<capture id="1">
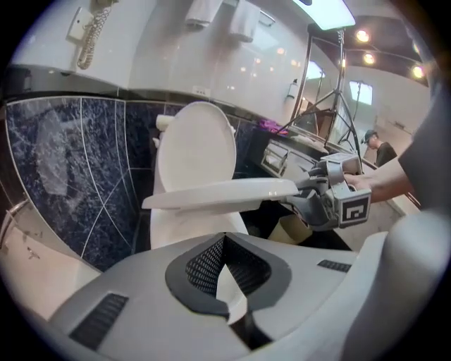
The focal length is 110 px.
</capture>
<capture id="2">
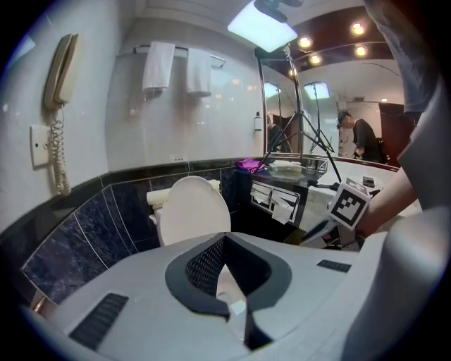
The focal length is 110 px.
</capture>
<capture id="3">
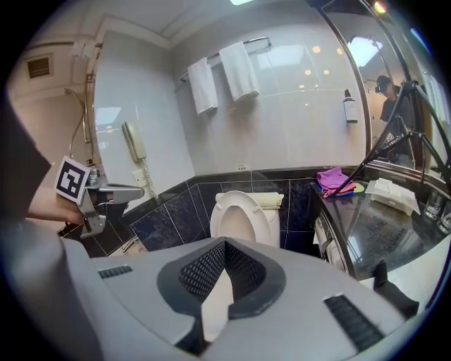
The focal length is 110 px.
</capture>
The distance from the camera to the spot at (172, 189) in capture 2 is 43.4 cm.
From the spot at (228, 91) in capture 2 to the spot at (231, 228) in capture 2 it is 116.2 cm.
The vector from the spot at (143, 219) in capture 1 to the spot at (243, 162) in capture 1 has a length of 95.5 cm.
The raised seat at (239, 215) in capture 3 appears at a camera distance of 55.0 cm.
